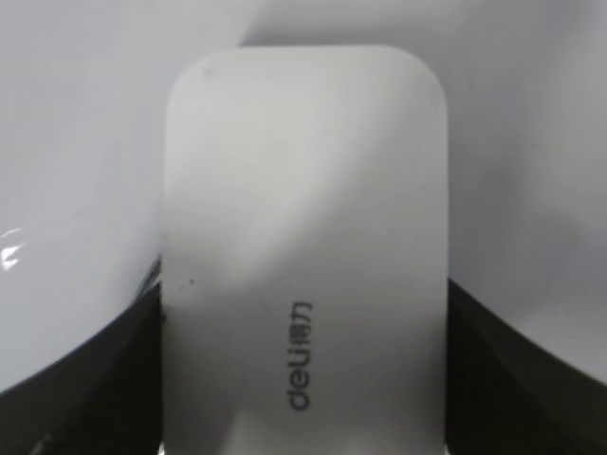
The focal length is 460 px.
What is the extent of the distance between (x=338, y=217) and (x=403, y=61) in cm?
3.5

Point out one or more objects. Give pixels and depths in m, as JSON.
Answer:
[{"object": "eraser", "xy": [303, 238], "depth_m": 0.097}]

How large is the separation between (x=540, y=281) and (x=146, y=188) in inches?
4.93

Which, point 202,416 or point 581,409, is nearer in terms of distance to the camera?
point 581,409

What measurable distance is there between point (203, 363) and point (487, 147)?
0.327ft

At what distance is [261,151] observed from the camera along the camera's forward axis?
0.320ft

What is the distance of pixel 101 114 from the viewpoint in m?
0.152

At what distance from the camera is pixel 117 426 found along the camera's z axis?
0.079 meters

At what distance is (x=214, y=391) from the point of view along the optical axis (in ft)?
0.324

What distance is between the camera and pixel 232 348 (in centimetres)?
9.8

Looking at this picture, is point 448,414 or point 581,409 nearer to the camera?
point 581,409

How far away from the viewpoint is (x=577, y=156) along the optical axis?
0.447 feet

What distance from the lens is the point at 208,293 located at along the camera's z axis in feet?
0.324

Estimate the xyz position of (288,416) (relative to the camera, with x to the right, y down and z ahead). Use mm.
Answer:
(-3, 43, 97)

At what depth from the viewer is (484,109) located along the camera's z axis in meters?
0.139

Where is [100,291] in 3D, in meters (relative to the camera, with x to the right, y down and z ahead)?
(-0.069, 0.027, 0.156)
